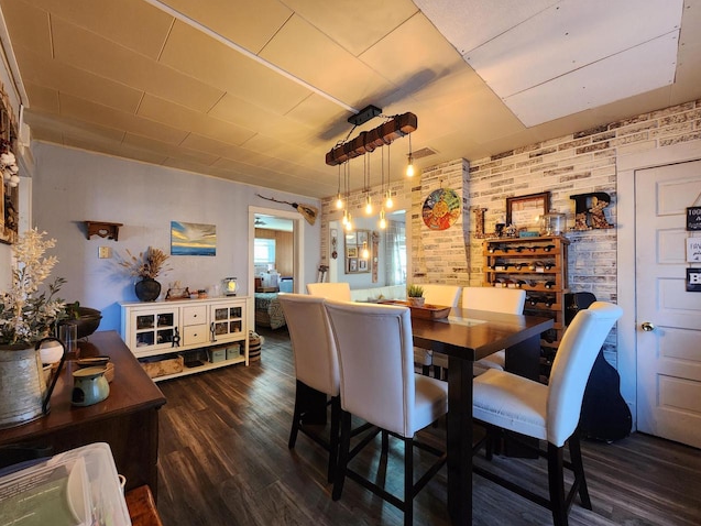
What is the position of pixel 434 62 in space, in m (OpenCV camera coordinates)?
(0.50, -1.19, 1.85)

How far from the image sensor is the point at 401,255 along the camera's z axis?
8112 mm

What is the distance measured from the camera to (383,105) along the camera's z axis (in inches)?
90.4

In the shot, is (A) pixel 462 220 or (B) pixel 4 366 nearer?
(B) pixel 4 366

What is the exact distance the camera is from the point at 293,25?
1590 millimetres

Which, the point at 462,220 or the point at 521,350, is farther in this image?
the point at 462,220

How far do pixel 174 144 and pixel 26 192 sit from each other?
136 centimetres

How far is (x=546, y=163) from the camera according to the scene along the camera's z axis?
2976mm

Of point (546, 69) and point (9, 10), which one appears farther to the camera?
point (546, 69)

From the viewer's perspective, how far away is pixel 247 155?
133 inches

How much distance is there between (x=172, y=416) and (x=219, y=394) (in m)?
0.50

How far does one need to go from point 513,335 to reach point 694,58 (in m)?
1.94

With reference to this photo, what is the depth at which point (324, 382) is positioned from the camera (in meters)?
1.98

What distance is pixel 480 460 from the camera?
2068mm

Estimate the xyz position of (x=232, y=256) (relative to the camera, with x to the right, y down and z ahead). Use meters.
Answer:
(-1.65, -0.08, 4.35)

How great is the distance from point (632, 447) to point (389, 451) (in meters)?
1.76

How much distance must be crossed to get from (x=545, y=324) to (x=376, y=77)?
1936mm

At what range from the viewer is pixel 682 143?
7.51 ft

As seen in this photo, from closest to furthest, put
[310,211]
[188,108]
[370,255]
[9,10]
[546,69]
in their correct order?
[9,10]
[546,69]
[188,108]
[310,211]
[370,255]

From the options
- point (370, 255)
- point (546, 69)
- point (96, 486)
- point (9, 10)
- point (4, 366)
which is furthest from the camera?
point (370, 255)

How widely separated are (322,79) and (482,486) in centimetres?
266

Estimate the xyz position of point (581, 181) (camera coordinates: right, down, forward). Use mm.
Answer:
(2057, -730, 2777)

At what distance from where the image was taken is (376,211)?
16.7 ft
